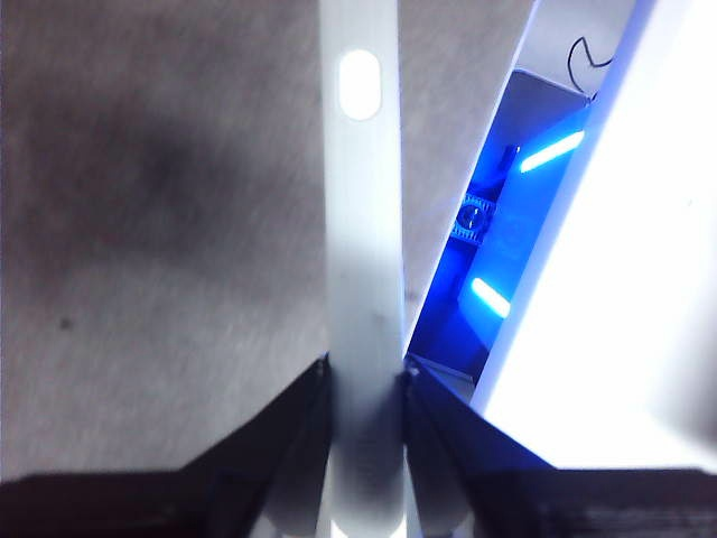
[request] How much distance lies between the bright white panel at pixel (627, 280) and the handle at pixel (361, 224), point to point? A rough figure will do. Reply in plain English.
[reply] ~19 cm
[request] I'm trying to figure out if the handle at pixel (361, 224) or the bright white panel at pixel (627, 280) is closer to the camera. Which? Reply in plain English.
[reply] The handle is closest.
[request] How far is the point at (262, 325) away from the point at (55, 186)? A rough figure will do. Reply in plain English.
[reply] I get 11 cm.
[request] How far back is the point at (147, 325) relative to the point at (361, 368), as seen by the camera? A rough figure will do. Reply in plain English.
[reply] Looks like 12 cm.
